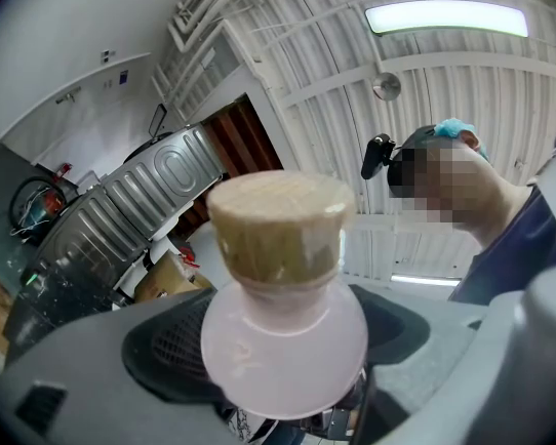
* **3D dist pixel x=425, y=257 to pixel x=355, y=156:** 2.03 meters
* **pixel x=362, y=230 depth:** 2.15 meters
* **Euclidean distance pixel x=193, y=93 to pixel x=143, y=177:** 2.00 meters
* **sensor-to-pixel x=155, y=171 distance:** 0.85 meters
